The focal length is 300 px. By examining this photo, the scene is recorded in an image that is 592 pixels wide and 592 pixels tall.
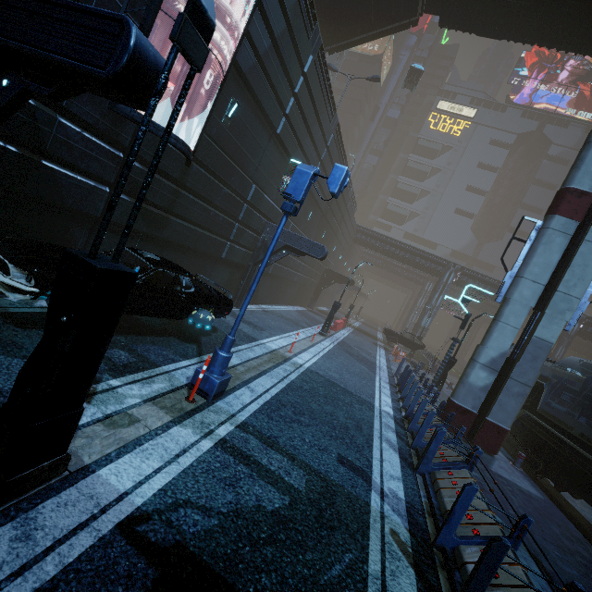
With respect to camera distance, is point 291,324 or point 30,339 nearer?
point 30,339

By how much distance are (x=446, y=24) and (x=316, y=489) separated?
971 inches

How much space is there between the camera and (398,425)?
9.83 m

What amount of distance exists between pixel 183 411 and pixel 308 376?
571 centimetres

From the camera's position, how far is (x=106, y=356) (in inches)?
239

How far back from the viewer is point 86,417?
435 cm

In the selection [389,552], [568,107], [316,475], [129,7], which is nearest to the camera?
[389,552]

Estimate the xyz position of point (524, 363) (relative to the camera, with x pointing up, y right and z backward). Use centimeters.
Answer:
(-249, 847, -1100)

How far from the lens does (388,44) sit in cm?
6259

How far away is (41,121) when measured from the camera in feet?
18.6

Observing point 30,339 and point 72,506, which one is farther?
point 30,339

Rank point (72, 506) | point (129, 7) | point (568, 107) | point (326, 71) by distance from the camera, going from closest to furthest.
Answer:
point (72, 506), point (129, 7), point (326, 71), point (568, 107)

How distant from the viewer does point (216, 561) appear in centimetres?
322

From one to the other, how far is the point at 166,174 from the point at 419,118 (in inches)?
3559

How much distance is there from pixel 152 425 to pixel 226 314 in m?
4.37

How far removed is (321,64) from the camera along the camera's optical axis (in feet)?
47.8

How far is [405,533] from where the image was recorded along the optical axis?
500 centimetres

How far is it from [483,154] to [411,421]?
8403cm

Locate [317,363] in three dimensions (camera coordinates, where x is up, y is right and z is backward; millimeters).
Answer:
(-2914, 932, -12688)

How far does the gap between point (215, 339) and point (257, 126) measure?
8547 mm

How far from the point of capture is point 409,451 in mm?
8242

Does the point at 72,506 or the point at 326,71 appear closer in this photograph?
the point at 72,506

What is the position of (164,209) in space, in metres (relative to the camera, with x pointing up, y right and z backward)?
(2.73, -4.15, -9.33)
